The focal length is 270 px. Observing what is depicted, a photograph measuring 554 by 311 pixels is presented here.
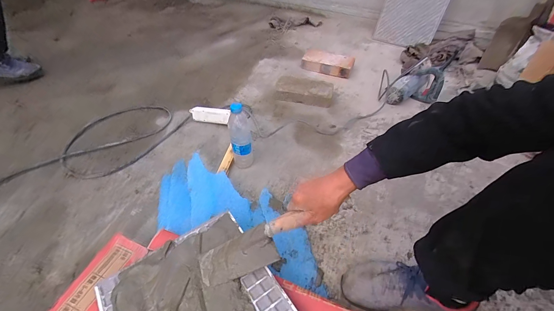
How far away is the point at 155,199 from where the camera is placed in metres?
0.781

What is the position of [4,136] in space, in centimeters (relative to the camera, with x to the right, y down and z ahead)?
(-96.5, -6.7, 94.4)

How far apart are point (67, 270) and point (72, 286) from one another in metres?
0.113

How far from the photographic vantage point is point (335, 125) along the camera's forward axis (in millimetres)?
982

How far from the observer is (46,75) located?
122.6 centimetres

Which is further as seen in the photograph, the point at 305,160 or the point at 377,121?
the point at 377,121

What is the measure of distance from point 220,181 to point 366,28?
4.328ft

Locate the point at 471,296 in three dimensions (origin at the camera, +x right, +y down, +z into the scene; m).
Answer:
(0.298, 0.216, 0.408)

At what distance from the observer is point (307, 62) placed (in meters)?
1.252

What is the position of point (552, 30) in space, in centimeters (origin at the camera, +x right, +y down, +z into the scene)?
(103.4, -46.9, 100.0)

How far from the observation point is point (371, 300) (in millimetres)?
553

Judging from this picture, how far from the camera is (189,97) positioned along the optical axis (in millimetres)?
1088

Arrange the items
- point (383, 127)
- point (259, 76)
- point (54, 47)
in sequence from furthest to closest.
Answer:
point (54, 47) → point (259, 76) → point (383, 127)

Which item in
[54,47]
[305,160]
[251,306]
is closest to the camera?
[251,306]

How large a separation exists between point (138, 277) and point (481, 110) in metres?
0.646

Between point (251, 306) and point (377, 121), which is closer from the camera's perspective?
point (251, 306)

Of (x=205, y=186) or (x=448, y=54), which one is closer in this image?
(x=205, y=186)

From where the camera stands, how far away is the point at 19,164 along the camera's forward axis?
870 mm

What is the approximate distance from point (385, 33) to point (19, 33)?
2.304 m

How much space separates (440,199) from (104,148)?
1.078 metres

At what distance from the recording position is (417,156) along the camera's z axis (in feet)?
1.320

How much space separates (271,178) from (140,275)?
1.393 feet

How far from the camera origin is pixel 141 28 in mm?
1613
